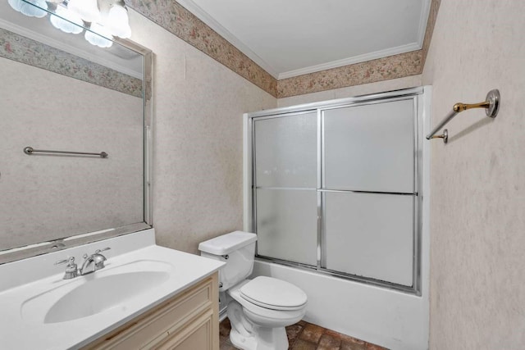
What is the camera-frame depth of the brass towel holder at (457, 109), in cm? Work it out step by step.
Opposite edges: (426, 136), (500, 97)
Physical size across the line of sight ≈ 20.2 cm
Size in the image = √((500 − 426)² + (136 − 97)²) = 84 px
Focal length ≈ 240 px
Distance from the camera = focal length × physical size ÷ size in the image = 240 × 20.2 ÷ 84 = 57.7 cm
